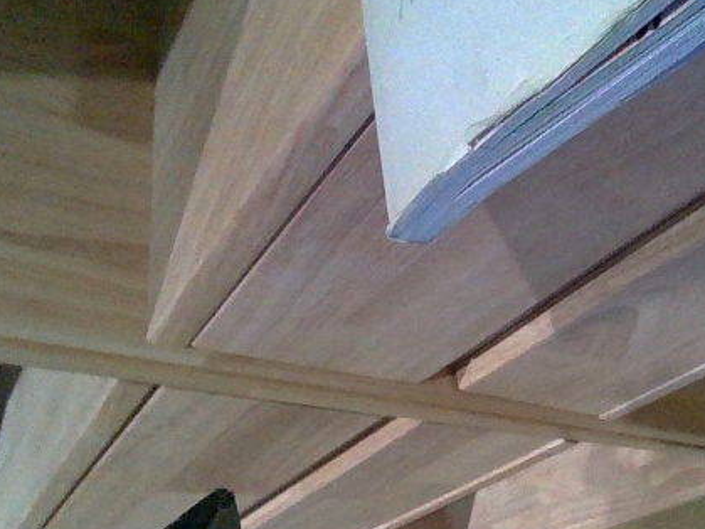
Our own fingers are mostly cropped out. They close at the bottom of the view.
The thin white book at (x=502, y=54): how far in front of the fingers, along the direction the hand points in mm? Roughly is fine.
45
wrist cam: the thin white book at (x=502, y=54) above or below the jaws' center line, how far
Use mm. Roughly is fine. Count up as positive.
59
